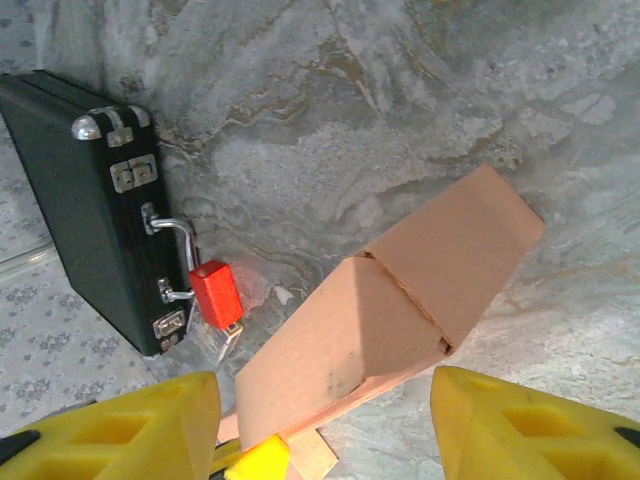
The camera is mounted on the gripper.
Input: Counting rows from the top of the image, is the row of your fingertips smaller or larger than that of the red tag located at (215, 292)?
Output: The row number is larger for the fingertips.
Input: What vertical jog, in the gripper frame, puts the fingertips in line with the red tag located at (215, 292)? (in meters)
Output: The up/down offset of the red tag located at (215, 292) from the tool axis, in the gripper's own frame, is 0.131 meters down.
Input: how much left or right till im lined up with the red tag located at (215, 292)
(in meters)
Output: 0.101 meters to the left to line up with the red tag located at (215, 292).
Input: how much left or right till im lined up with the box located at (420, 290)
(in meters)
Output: 0.030 meters to the right to line up with the box located at (420, 290).
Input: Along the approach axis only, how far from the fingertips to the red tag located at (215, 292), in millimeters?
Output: Something like 246 millimeters.
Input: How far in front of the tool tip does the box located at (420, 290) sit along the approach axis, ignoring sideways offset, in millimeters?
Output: The box located at (420, 290) is 33 millimeters ahead.
